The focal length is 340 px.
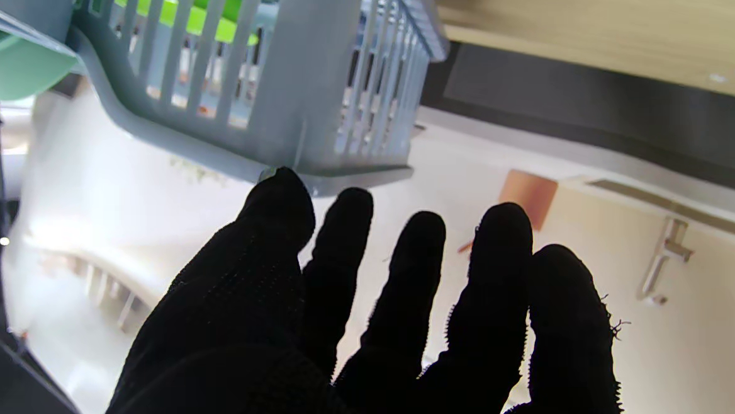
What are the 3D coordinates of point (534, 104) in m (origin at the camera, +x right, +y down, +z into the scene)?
(0.238, -0.145, 0.504)

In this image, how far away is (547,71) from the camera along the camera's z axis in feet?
1.606

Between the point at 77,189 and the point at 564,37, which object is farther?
the point at 77,189

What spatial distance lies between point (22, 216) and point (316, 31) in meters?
1.318

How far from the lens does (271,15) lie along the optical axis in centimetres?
17.8

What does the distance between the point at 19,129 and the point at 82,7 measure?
1.887m

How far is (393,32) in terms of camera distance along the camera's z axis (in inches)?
9.95

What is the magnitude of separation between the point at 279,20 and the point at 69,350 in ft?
4.316

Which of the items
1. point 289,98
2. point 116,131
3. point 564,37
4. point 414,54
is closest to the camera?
point 289,98

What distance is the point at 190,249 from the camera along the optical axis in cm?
82.6

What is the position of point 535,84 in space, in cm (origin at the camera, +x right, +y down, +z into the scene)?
(23.8, -17.3, 50.0)

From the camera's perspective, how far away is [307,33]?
174 mm

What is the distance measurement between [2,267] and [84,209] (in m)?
0.469

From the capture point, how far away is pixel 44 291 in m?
1.031

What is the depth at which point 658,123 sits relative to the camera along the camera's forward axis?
0.438 meters

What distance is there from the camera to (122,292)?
914 millimetres

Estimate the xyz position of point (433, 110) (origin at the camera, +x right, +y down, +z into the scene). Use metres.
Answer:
(0.107, -0.157, 0.573)

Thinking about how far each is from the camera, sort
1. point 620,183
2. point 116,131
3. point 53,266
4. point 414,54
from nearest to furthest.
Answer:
point 414,54 < point 620,183 < point 116,131 < point 53,266

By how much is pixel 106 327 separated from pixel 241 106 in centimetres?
107.9

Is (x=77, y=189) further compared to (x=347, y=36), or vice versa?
(x=77, y=189)

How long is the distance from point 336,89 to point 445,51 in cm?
21.3

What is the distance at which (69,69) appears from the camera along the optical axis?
9.95 inches

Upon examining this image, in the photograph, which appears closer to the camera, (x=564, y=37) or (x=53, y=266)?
(x=564, y=37)
